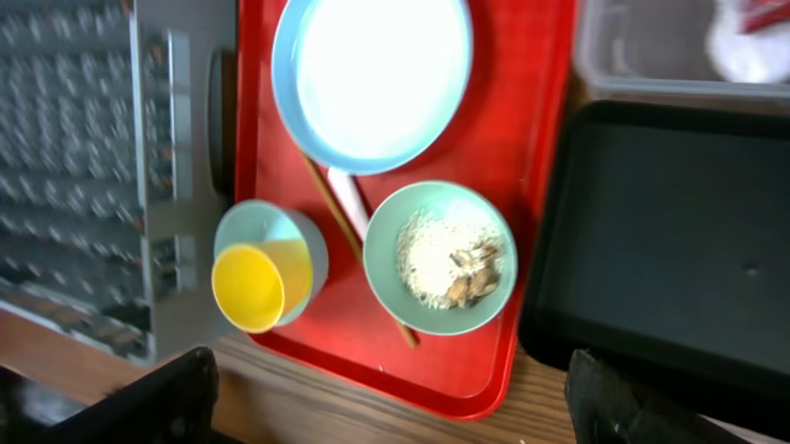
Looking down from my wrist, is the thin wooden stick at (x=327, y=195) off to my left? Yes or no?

Yes.

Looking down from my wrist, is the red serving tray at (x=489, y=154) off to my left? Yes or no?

No.

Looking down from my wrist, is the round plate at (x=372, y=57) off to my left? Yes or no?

Yes.

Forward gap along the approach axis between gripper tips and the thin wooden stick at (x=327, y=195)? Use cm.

28.7 cm.

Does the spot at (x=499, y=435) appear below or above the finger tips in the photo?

Below.

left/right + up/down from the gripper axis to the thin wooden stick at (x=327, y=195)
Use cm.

Left by 6.3 cm, then down by 6.6 cm.

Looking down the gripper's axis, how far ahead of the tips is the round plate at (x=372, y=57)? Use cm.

30.2 cm.

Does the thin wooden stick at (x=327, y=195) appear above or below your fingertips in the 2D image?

Above.

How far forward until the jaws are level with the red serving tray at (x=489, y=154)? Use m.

0.244 m.

